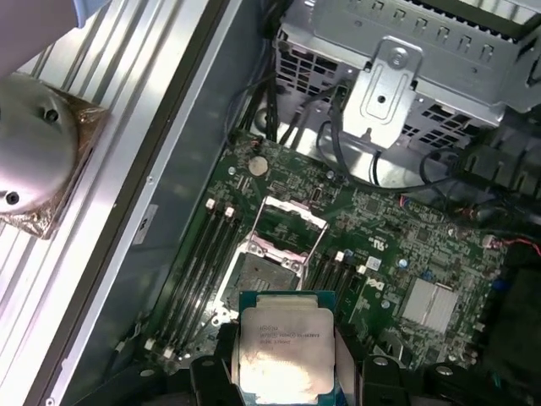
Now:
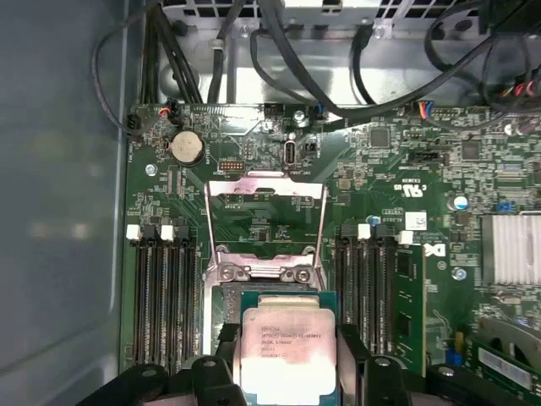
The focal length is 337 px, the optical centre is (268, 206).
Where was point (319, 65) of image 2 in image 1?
[355, 146]
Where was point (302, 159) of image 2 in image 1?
[321, 200]
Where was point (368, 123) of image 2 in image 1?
[369, 195]
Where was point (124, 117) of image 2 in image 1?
[229, 133]
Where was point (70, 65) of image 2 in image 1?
[221, 107]
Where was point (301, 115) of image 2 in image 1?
[331, 174]
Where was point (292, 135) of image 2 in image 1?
[321, 185]
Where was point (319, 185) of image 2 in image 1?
[325, 222]
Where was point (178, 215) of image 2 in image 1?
[237, 203]
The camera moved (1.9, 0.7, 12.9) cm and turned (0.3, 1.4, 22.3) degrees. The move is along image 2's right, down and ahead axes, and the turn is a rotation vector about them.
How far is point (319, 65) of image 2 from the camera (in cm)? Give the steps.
Same point in image 1: (355, 146)
Lens distortion: small
Without the rotation = (355, 146) rotated by (-0.3, -1.4, -22.3) degrees = (318, 121)
Parallax in y = 121 - 65 = 56 px
Pixels from centre = 121 - 206 = -85 px
Depth = (focal length · move down - pixels from centre · move ahead) / parallax = (337 · 0.7 - (-85) · 12.9) / 56 = (235.9 - (-1096.5)) / 56 = 1332.4 / 56 = 23.8 cm
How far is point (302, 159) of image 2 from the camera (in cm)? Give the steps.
Same point in image 1: (321, 200)
Lens distortion: small
Without the rotation = (321, 200) rotated by (-0.3, -1.4, -22.3) degrees = (307, 184)
Parallax in y = 184 - 159 = 25 px
Pixels from centre = 184 - 206 = -22 px
Depth = (focal length · move down - pixels from centre · move ahead) / parallax = (337 · 0.7 - (-22) · 12.9) / 25 = (235.9 - (-283.8)) / 25 = 519.7 / 25 = 20.8 cm
